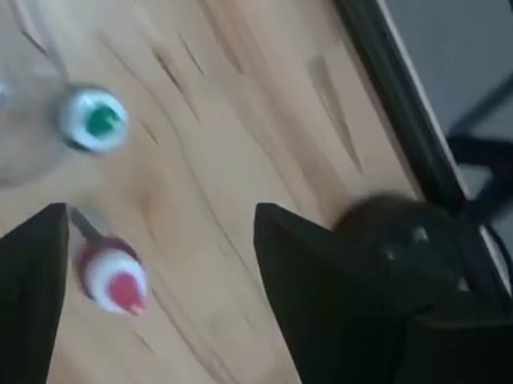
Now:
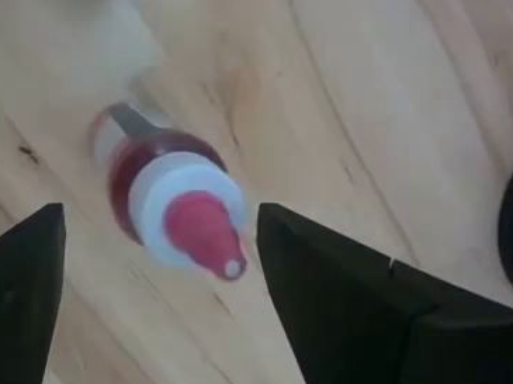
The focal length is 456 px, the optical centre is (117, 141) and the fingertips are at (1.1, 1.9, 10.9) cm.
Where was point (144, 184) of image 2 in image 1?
[95, 268]
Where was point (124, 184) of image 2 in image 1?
[84, 267]
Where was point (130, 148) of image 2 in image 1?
[85, 247]
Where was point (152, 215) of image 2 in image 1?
[99, 284]
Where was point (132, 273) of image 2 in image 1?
[80, 322]
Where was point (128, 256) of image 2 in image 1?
[84, 311]
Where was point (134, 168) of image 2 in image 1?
[89, 257]
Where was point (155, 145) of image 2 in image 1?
[99, 244]
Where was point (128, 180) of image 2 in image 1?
[86, 265]
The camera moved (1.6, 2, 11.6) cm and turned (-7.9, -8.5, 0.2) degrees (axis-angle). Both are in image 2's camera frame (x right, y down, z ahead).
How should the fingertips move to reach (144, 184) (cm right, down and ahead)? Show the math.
Same point in image 1: (95, 268)
Lens distortion: small, but the point shifts too little to triangulate reliably
Depth by eye ≈ 11.6 cm
Right of the camera = (x - centre x) × depth / focal length = (144 - 117) × 11.6 / 456 = 0.7 cm
Down from the camera = (y - centre y) × depth / focal length = (184 - 141) × 11.6 / 456 = 1.1 cm
Offset = (right, down, depth) - fingertips = (0.7, 1.1, 11.6) - (1.1, 1.9, 10.9) = (-0.4, -0.8, 0.7) cm
If I closed now, would that point be between the fingertips? maybe
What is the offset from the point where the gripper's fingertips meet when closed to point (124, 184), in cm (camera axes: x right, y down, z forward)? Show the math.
Same point in image 1: (84, 267)
Lens distortion: small
Without the rotation = (84, 267) rotated by (7.9, 8.5, -0.2) degrees = (152, 201)
Shift in x = 152 - 124 = 28 px
Pixels from centre = 152 - 117 = 35 px
Depth = (focal length × move right - pixels from centre × move ahead) / shift = (456 × 1.6 - 35 × 11.6) / 28 = (729.6 - 406) / 28 = 323.6 / 28 = 11.6 cm
Right of the camera = (x - centre x) × depth / focal length = (124 - 117) × 11.6 / 456 = 0.2 cm
Down from the camera = (y - centre y) × depth / focal length = (184 - 141) × 11.6 / 456 = 1.1 cm
Offset = (right, down, depth) - fingertips = (0.2, 1.1, 11.6) - (1.1, 1.9, 10.9) = (-0.9, -0.8, 0.7) cm
If I closed now, would that point be between the fingertips? maybe
